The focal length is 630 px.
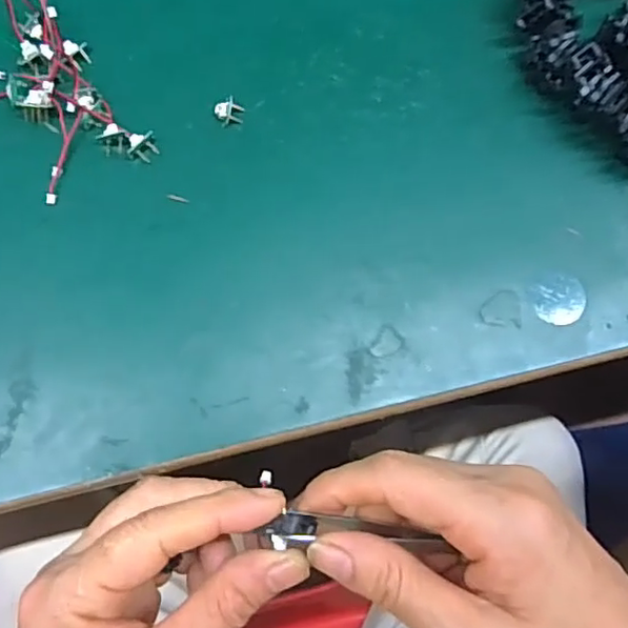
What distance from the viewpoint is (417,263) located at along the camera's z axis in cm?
32.3

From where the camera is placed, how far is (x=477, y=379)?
0.313 meters

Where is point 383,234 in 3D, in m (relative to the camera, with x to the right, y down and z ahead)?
(0.034, -0.041, 0.325)

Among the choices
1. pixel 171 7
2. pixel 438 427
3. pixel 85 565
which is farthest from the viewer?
pixel 438 427

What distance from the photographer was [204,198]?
0.318 meters

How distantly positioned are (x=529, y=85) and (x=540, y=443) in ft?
1.244

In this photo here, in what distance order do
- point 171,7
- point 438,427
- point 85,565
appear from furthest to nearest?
point 438,427
point 171,7
point 85,565

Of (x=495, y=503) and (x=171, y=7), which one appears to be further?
(x=171, y=7)

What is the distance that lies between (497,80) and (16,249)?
27.2 cm

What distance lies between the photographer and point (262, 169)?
32.5 cm

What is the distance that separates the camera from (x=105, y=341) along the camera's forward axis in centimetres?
29.1

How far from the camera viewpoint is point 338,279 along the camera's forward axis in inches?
12.47

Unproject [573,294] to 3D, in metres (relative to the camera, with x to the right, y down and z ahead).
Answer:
(0.129, -0.010, 0.329)

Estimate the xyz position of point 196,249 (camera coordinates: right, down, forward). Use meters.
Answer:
(-0.060, -0.032, 0.312)

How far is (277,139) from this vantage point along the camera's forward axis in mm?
329

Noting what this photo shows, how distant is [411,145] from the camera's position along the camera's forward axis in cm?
33.8

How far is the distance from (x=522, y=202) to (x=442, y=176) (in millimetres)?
44

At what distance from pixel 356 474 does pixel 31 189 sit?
212mm

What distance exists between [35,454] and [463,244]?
0.233 metres

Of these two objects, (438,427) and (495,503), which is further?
(438,427)

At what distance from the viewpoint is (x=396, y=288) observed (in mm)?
319

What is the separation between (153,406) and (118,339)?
0.037 metres

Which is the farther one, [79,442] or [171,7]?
[171,7]
